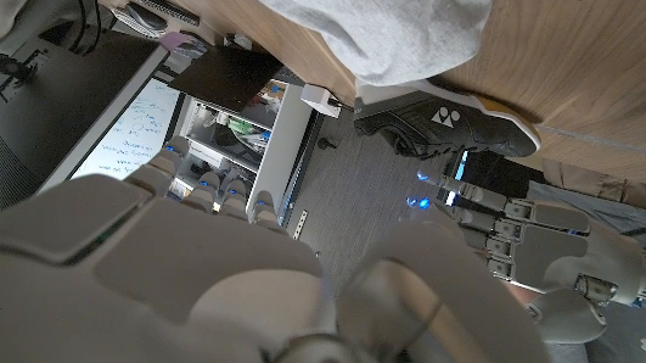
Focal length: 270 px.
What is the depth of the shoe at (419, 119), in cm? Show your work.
Physical span ≈ 24.5 cm
Edge pixels: (354, 121), (521, 118)
Span in the image = sqrt((521 - 354)^2 + (121 - 118)^2) = 167 px
Distance from the camera = focal length * physical span / span in the image = 270 * 24.5 / 167 = 39.6 cm
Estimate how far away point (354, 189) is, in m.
1.985
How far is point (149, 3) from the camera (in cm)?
66.4
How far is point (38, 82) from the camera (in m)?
0.575
